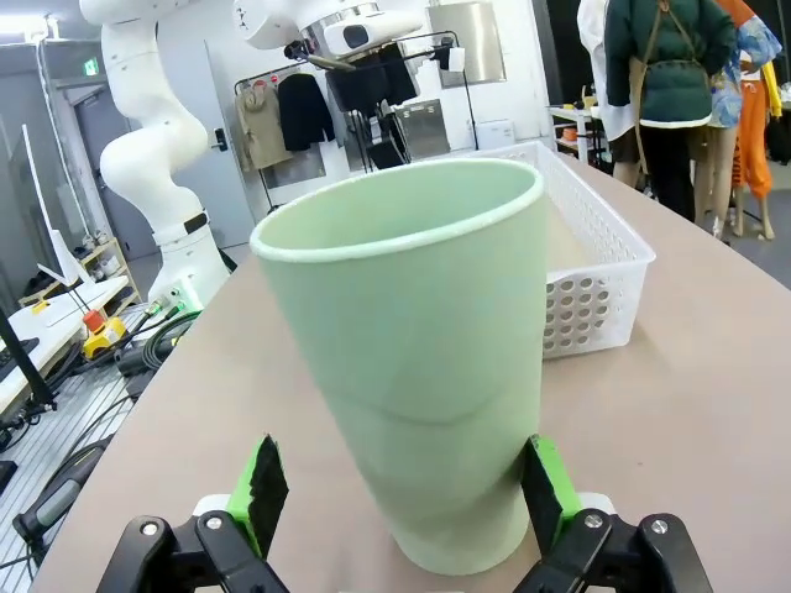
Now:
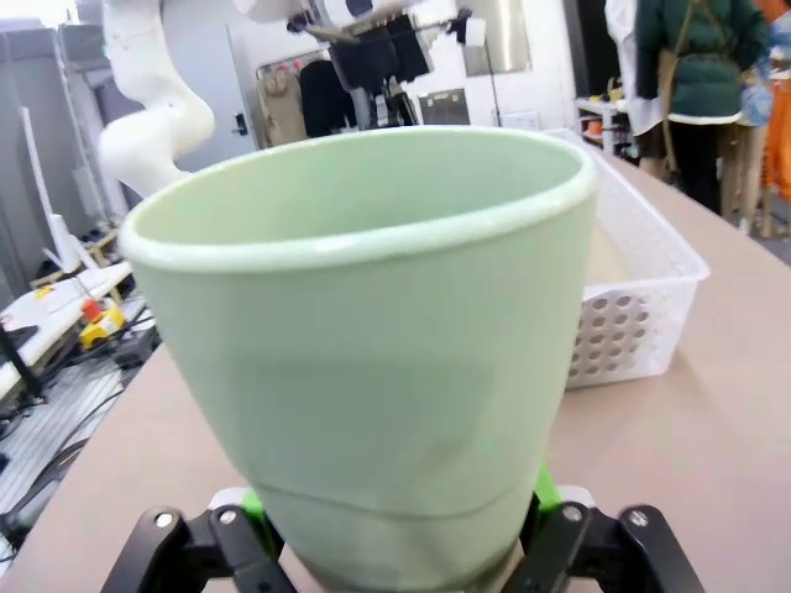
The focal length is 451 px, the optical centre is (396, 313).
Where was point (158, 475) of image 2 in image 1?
[194, 452]
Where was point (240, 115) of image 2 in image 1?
[219, 130]
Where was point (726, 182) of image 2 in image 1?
[698, 183]
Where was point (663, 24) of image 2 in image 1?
[632, 33]
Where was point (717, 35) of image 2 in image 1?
[685, 41]
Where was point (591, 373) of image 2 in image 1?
[564, 345]
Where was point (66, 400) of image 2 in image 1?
[71, 408]
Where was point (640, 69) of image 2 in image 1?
[611, 77]
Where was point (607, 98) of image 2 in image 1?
[581, 105]
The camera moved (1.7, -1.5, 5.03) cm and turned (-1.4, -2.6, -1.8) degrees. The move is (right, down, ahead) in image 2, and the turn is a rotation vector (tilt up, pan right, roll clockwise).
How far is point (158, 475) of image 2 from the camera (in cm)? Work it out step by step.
In image 1: (194, 452)
Lens distortion: too large to triangulate
Depth by eye ≈ 24.1 cm
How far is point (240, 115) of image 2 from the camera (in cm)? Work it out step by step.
In image 1: (219, 130)
Lens distortion: too large to triangulate
Depth by eye ≈ 348.4 cm
